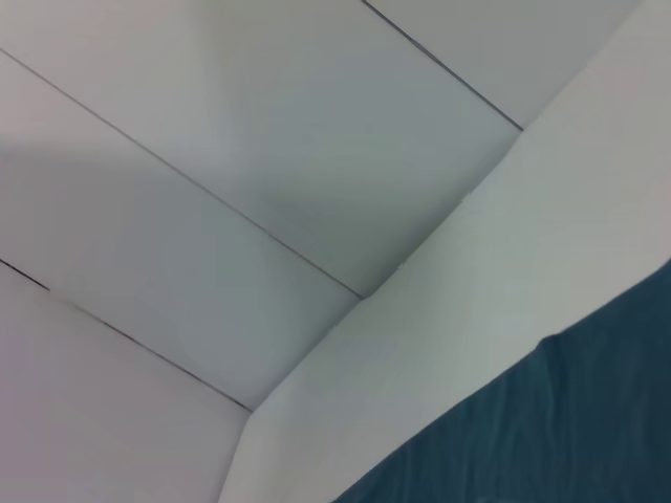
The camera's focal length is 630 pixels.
Question: What's the distance from my viewpoint to the surface at (448,193)? (in centimeters)
Answer: 97.4 cm

Question: What's the camera's distance to the surface at (420,371)? (in centimeters)
Answer: 74.2 cm

Question: Need depth of the surface at (185,228) from the camera. (in centimeters)
Answer: 110.9 cm

